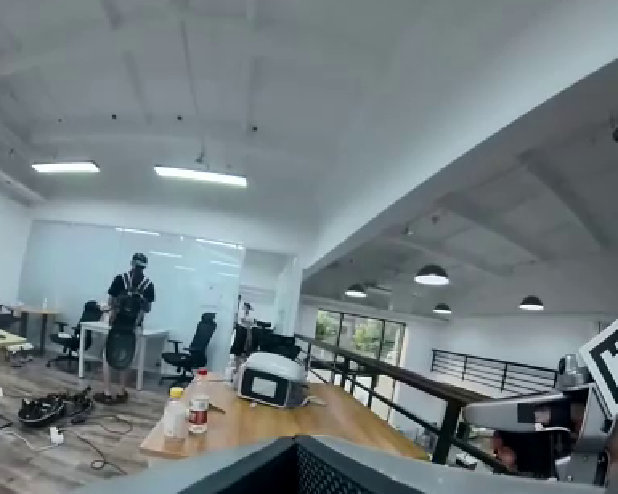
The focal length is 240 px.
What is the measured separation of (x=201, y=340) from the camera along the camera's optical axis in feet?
10.165

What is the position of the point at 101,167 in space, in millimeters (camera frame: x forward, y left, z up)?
(3822, 3802, 1740)

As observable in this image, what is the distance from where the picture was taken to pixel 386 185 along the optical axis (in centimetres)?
200.2

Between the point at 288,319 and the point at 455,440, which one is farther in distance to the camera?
the point at 288,319

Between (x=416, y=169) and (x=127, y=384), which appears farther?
(x=127, y=384)

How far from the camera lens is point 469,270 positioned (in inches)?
245.81

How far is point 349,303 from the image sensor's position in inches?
280.27

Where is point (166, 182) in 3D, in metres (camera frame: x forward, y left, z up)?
(4.088, 2.515, 1.278)

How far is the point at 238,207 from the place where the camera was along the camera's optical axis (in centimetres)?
429.8

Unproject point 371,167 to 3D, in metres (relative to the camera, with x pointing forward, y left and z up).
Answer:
(2.384, -0.599, 0.781)

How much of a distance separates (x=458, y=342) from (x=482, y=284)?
2123 millimetres

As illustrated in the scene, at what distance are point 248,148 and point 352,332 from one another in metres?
5.729

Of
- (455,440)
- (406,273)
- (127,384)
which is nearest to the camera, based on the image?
(455,440)

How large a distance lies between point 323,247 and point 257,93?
2146mm

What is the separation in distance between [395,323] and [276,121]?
6692mm

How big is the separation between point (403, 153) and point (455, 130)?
54.4cm

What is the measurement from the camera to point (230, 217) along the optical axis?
4217 mm

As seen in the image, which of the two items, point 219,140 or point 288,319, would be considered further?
point 288,319

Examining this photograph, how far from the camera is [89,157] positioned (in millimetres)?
3523

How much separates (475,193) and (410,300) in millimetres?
4000

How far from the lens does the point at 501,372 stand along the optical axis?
5151 mm

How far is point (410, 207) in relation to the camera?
1.805 meters

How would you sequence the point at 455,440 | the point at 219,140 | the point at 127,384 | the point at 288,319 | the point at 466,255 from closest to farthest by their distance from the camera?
the point at 455,440
the point at 127,384
the point at 219,140
the point at 288,319
the point at 466,255
